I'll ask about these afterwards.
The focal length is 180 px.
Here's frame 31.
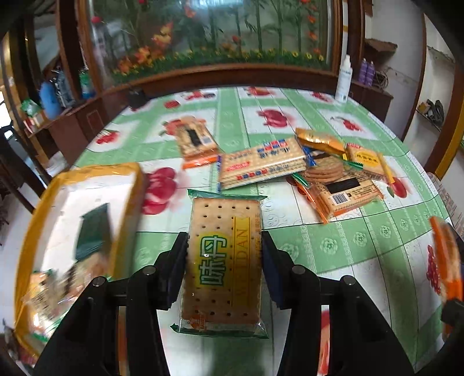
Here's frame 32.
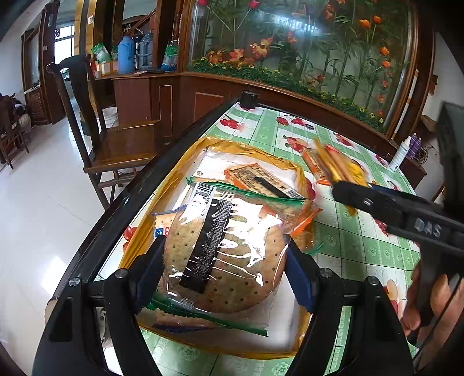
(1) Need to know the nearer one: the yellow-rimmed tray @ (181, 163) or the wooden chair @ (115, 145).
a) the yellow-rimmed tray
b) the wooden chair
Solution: a) the yellow-rimmed tray
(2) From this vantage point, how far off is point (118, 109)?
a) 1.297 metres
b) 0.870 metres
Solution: a) 1.297 metres
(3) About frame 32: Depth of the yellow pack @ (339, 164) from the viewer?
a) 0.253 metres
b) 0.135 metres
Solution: b) 0.135 metres
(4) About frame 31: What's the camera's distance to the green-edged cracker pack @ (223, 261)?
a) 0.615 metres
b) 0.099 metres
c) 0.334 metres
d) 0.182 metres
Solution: b) 0.099 metres
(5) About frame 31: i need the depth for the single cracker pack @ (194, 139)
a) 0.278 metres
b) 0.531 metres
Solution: a) 0.278 metres
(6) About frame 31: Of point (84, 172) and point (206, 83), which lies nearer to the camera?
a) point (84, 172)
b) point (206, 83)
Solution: a) point (84, 172)
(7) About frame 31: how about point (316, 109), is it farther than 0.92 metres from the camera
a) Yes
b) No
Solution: b) No
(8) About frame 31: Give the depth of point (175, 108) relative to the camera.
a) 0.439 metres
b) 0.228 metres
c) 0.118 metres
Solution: a) 0.439 metres
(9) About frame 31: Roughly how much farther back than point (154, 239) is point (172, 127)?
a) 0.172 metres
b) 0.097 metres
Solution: a) 0.172 metres
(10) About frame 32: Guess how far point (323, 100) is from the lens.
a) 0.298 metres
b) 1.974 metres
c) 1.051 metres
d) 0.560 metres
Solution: c) 1.051 metres
